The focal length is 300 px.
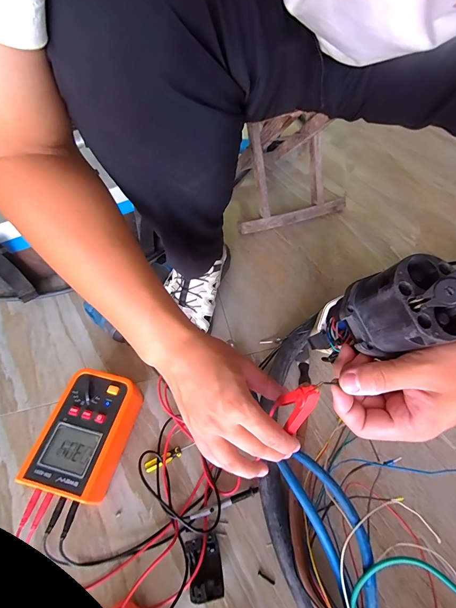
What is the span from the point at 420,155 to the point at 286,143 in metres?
0.46

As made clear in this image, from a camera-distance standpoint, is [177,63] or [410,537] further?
[410,537]

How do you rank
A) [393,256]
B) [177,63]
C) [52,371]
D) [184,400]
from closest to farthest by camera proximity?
[177,63], [184,400], [52,371], [393,256]

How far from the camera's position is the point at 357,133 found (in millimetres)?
932

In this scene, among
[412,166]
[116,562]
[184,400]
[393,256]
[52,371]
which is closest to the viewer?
[184,400]

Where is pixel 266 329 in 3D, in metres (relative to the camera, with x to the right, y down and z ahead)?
(0.073, 0.048, 0.560)

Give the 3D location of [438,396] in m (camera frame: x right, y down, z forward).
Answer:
(0.146, 0.064, 0.206)

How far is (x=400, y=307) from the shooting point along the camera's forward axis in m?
0.20

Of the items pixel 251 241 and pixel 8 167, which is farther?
pixel 251 241

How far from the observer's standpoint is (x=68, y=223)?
239 mm

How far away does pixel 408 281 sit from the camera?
20.0cm

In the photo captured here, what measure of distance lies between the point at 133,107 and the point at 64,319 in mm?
493

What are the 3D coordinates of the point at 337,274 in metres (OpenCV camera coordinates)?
(0.235, -0.063, 0.638)

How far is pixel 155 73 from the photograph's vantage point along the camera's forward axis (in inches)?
6.71

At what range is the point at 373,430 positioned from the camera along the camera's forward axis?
0.737 ft

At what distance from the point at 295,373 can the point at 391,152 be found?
79.5 cm

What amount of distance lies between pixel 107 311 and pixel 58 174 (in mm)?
114

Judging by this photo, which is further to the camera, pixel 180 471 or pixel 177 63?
pixel 180 471

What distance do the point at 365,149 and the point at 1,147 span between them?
97.5 cm

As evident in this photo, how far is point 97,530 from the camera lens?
1.306 feet

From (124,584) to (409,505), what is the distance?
0.38 metres

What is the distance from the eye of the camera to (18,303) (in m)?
0.59

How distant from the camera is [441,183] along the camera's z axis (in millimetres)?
838
